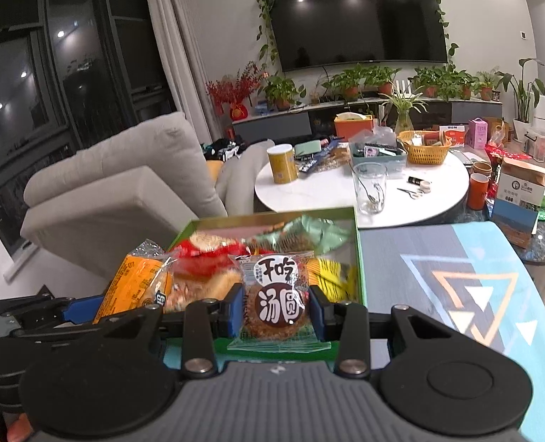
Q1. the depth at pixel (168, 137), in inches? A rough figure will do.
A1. 19 in

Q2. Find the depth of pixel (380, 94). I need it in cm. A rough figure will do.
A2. 202 cm

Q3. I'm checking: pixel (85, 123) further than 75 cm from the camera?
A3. yes

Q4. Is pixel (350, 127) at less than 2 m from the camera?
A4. yes

